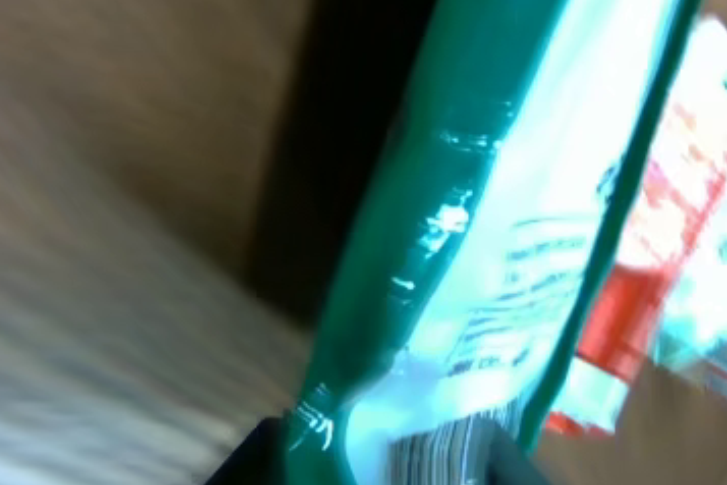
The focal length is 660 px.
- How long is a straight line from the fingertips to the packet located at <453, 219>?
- around 3.5 centimeters
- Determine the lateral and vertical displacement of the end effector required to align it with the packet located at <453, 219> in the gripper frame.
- 1.0 centimeters right, 3.1 centimeters up
